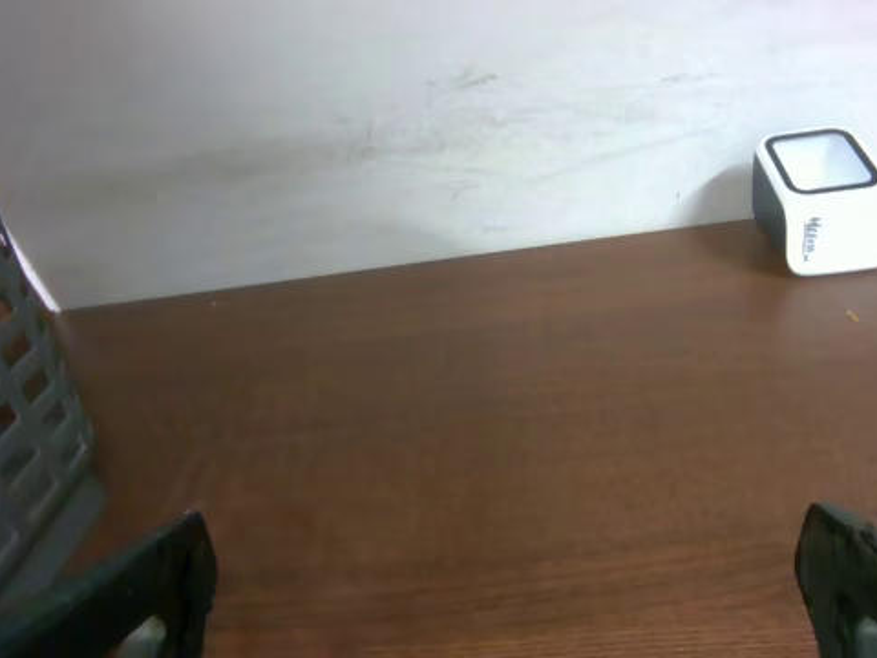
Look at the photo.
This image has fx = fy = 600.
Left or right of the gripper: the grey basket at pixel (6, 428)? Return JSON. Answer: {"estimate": "left"}
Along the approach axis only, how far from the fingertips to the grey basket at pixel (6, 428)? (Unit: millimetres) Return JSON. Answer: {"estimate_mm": 172}
